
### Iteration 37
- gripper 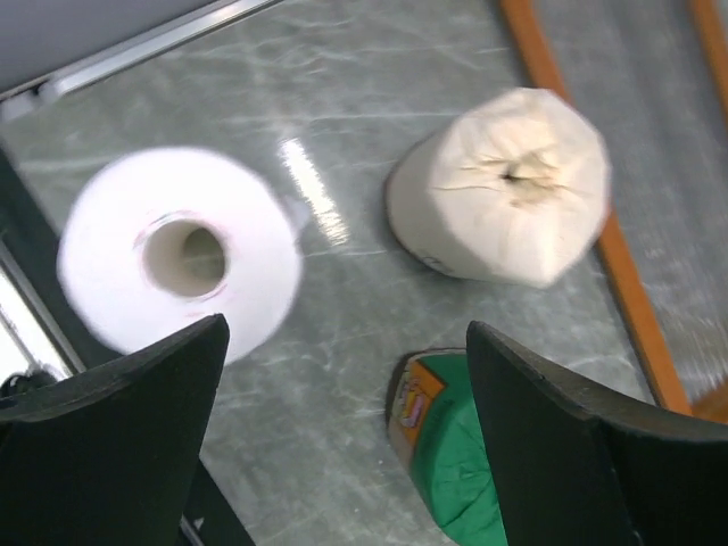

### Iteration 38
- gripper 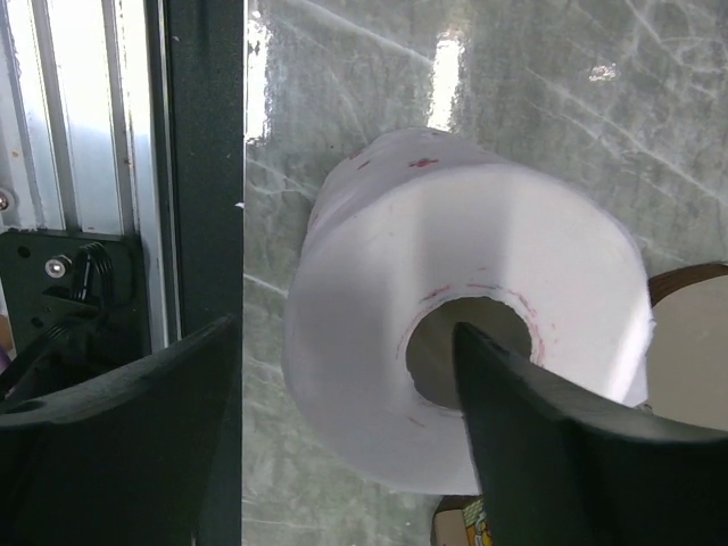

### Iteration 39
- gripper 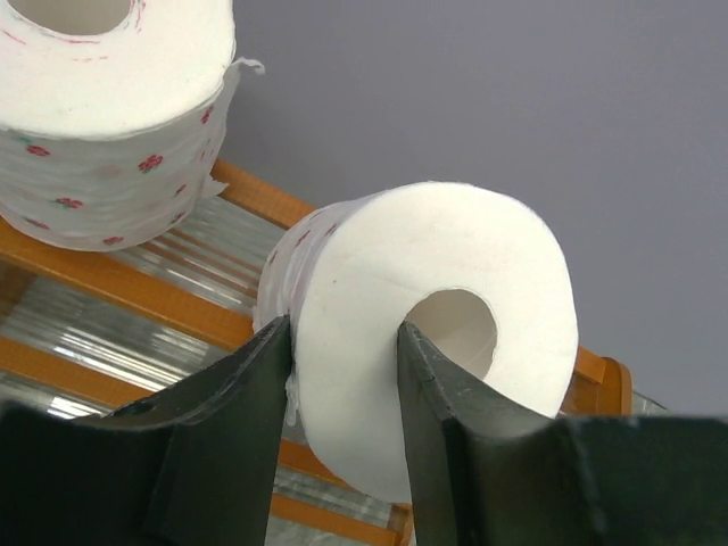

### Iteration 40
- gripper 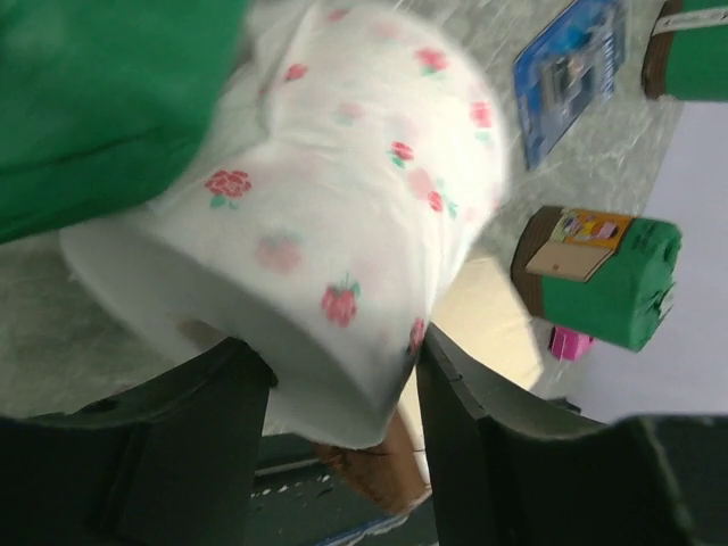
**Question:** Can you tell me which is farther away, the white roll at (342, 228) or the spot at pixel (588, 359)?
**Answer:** The spot at pixel (588, 359)

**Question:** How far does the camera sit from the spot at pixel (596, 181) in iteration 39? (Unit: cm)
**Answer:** About 40.1 cm

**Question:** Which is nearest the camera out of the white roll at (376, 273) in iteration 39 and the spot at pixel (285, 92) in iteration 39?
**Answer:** The white roll at (376, 273) in iteration 39

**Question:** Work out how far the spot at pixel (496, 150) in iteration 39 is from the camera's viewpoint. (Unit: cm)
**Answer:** About 40.1 cm

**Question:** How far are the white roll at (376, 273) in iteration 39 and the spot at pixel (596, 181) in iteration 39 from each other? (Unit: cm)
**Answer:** About 35.1 cm

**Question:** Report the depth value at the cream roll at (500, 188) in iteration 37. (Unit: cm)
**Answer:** About 25.3 cm

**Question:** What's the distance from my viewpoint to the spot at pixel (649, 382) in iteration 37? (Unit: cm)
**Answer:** About 41.3 cm

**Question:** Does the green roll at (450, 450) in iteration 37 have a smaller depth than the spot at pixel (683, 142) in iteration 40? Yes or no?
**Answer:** Yes

